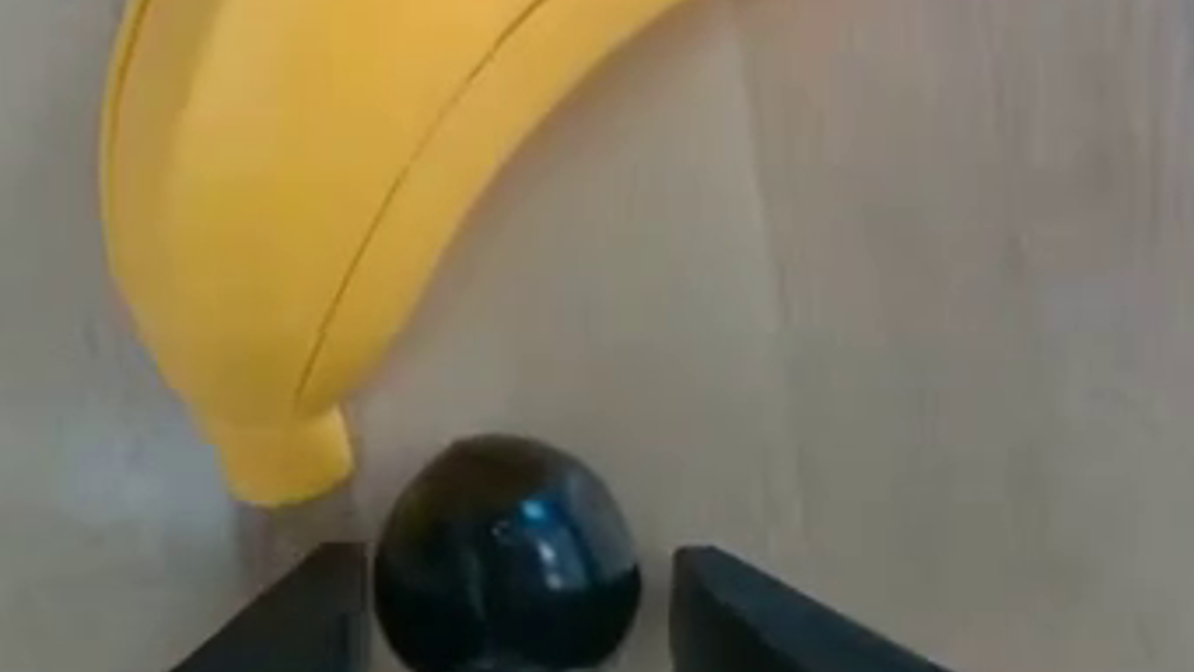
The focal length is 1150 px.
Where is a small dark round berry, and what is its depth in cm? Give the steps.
Location: (502, 575)
Edge pixels: (412, 480), (600, 668)
Size in the image = √((600 - 412)² + (668 - 480)²) = 266 px
True size ≈ 2.3 cm
Distance from the camera = focal length · true size / size in the image = 1150 · 2.3 / 266 = 9.9 cm
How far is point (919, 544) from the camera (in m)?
0.11
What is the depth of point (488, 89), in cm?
9.0
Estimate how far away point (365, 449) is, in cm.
11.4
